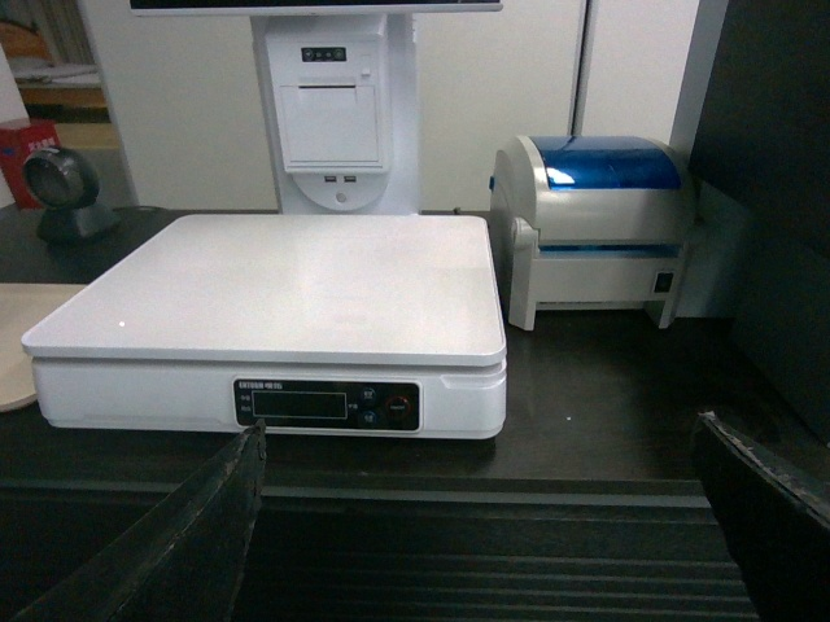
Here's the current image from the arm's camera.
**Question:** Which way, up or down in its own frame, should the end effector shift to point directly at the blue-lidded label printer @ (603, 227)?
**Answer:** down

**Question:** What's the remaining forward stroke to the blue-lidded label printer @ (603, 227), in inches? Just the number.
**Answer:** 15.5

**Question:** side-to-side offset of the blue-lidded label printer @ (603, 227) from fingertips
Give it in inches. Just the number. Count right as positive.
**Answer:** 5.9

